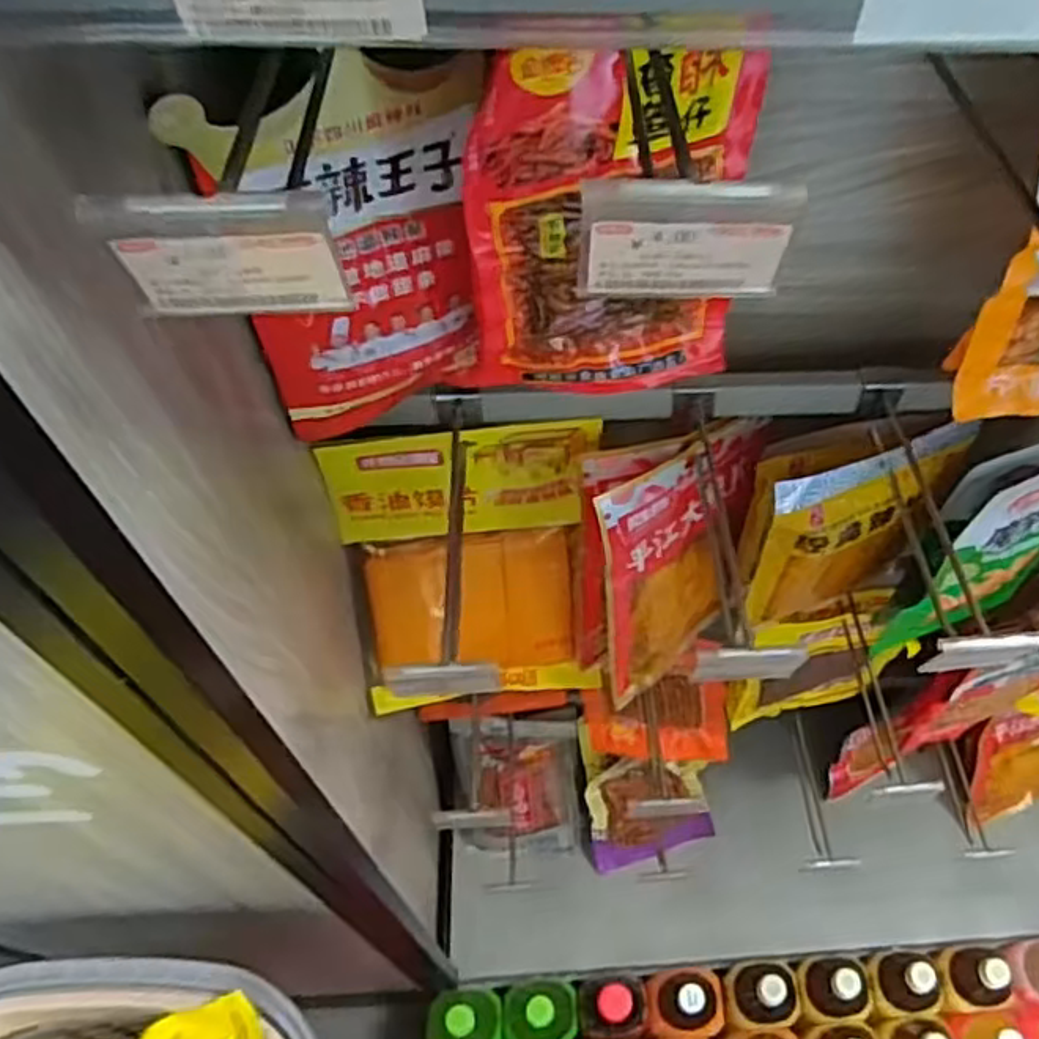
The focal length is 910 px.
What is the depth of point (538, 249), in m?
0.480
